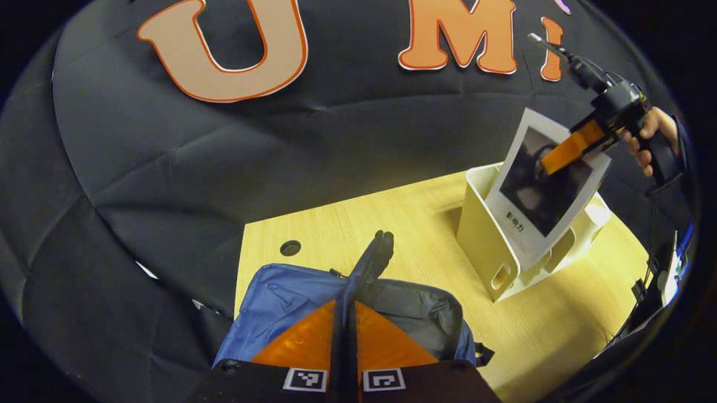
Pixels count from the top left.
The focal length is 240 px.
Looking at this photo, is the blue schoolbag near (268, 302) or the bench near (414, 216) farther from where the picture was taken? Reply in plain English.
=> I'd go with the bench.
distance from camera to the spot at pixel (196, 126)? Reply in plain English.
=> Maybe 15.7 inches.
What distance separates the white bookshelf near (484, 246) from the camera? Reply in plain English.
=> Depth: 16.9 inches.
Any idea how far the bench near (414, 216) is from the spot at pixel (361, 150)? Reply in plain English.
=> Close to 9.7 inches.
